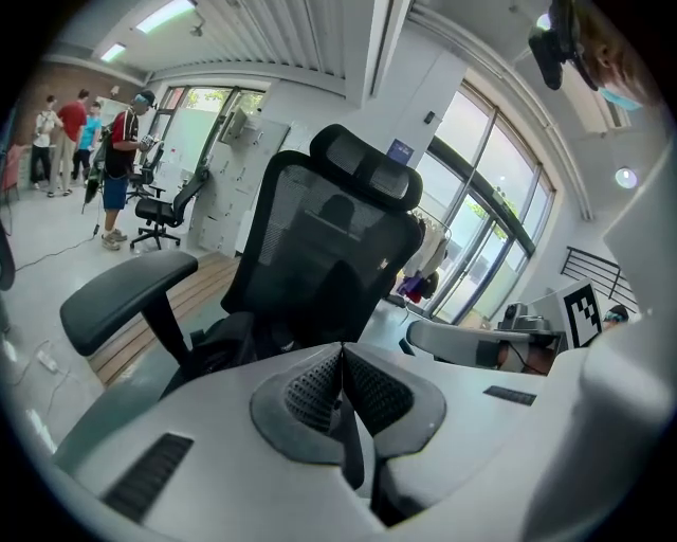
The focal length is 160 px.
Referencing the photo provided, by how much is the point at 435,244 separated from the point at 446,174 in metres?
1.275

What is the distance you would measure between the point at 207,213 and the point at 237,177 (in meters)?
0.632

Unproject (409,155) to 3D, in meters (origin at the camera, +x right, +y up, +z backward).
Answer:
(0.948, 1.523, -1.790)

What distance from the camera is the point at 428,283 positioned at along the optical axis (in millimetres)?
2206

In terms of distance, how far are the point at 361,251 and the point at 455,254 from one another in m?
2.882

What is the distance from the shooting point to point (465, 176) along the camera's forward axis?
202.1cm

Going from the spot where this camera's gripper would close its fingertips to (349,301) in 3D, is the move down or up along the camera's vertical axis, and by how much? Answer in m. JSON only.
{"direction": "down", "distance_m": 0.052}

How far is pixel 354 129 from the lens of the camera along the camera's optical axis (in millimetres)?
1707

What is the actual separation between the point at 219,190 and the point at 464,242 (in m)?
3.873

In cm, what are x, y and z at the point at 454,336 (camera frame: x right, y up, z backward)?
(8.9, -5.3, -10.3)

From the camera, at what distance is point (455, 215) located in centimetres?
229.0

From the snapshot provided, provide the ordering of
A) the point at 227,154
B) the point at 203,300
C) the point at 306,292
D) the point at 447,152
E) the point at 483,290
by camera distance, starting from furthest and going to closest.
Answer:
1. the point at 483,290
2. the point at 447,152
3. the point at 227,154
4. the point at 203,300
5. the point at 306,292

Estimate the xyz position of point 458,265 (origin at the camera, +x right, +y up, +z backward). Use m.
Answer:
(2.208, 0.057, -2.574)

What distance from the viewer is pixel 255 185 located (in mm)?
1566

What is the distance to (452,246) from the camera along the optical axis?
247.7 centimetres

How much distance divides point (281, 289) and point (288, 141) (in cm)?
183.3

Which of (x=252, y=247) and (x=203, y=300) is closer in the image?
(x=252, y=247)

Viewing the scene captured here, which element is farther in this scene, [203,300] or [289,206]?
[203,300]

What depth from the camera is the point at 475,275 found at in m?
2.639

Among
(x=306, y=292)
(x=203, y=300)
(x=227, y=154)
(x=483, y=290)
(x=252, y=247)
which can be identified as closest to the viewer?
(x=252, y=247)

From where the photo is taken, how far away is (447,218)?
2.305m

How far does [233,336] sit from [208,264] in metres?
1.808

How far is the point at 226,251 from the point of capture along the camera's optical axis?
1.812 m

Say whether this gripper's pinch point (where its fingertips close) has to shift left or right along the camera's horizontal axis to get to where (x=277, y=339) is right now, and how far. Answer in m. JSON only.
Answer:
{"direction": "left", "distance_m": 0.188}

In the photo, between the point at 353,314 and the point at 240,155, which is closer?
the point at 353,314

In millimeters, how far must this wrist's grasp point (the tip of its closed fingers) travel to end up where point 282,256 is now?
391

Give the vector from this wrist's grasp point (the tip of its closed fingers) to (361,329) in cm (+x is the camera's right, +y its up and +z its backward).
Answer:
(6.7, -15.8, -41.7)
